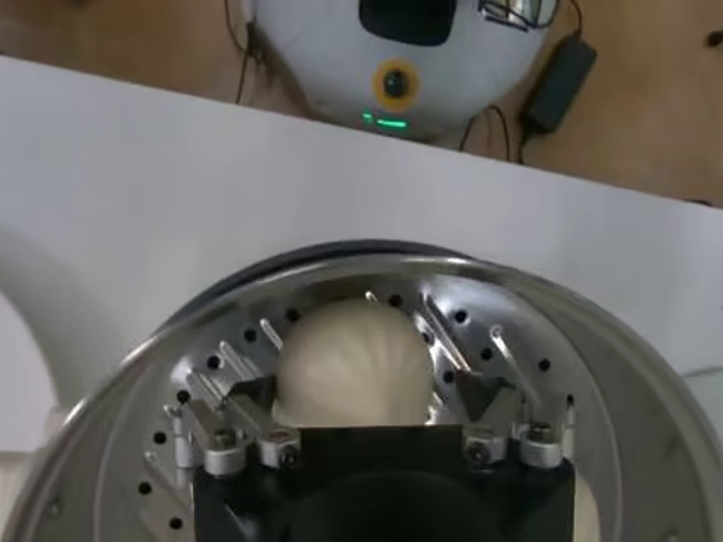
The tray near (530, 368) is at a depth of 0.254m.
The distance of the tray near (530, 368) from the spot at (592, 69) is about 1.157m.
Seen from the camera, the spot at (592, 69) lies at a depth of 1.169m.
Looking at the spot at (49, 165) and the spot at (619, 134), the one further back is the spot at (619, 134).
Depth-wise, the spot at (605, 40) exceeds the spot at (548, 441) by 1.010m.
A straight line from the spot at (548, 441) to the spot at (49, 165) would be 0.383m long.
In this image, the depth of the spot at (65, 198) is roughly 0.363m.
